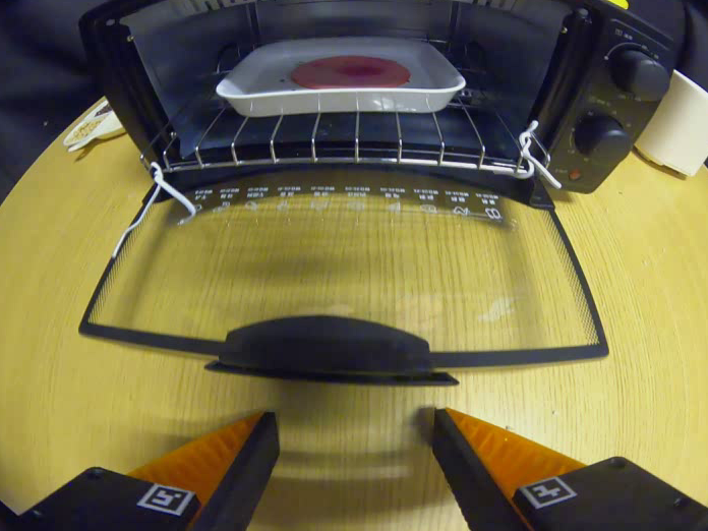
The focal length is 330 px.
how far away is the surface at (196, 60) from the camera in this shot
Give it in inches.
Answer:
8.3
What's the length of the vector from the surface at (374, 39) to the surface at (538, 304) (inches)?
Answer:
11.5
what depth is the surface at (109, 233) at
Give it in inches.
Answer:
9.0
